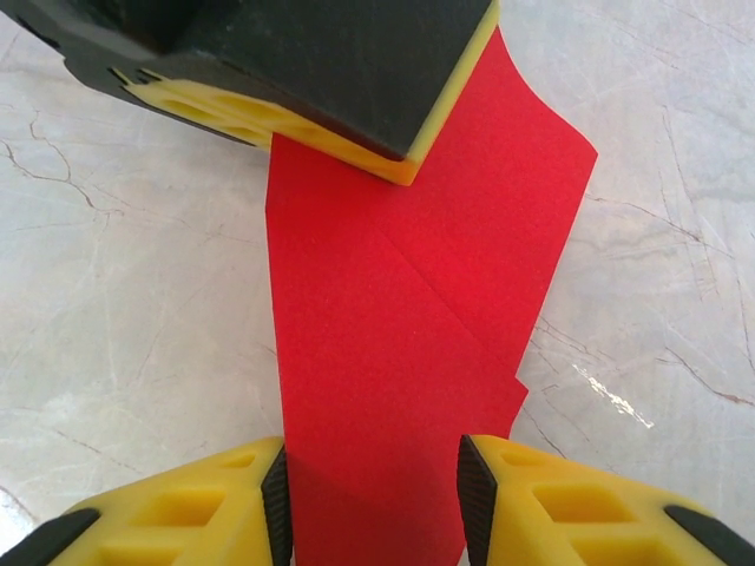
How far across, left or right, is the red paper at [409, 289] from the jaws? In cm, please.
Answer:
0.8 cm right
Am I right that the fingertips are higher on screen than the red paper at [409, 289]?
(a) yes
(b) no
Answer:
b
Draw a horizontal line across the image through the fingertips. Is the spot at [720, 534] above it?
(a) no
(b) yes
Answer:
a
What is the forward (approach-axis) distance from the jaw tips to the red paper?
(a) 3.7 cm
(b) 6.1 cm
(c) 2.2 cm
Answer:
a
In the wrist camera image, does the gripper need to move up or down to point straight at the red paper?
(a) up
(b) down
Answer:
a
